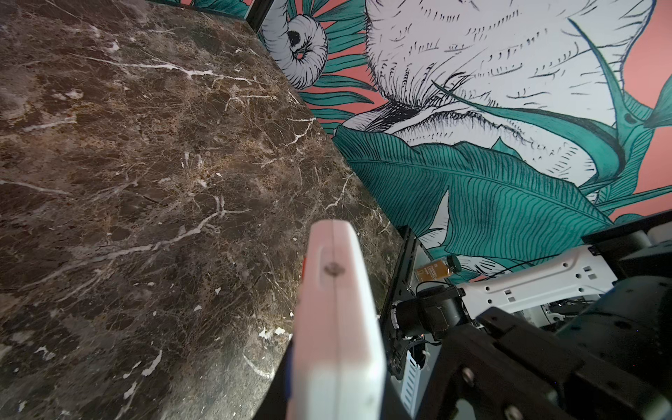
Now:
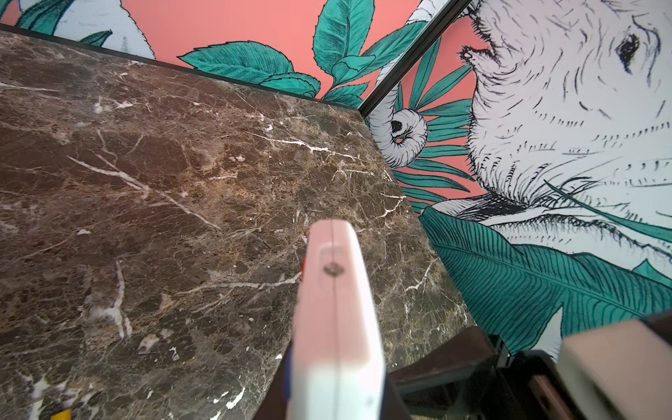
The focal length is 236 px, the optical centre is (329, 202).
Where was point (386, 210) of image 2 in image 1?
[297, 135]
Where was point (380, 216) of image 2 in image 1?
[290, 143]
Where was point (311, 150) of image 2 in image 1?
[188, 75]
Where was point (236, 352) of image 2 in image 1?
[139, 322]
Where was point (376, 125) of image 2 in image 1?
[271, 38]
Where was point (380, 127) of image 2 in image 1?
[277, 41]
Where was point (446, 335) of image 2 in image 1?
[365, 237]
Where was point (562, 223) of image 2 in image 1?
[446, 118]
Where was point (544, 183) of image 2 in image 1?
[432, 83]
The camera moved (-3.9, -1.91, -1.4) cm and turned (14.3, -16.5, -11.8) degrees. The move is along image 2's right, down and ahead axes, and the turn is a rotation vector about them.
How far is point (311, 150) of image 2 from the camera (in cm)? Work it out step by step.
Same point in image 1: (188, 75)
Lens distortion: small, but non-square pixels can throw off triangulation
Depth ≈ 51.8 cm
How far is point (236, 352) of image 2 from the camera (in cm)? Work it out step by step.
Same point in image 1: (139, 322)
Lens distortion: small, but non-square pixels can throw off triangulation
Depth ≈ 26.6 cm
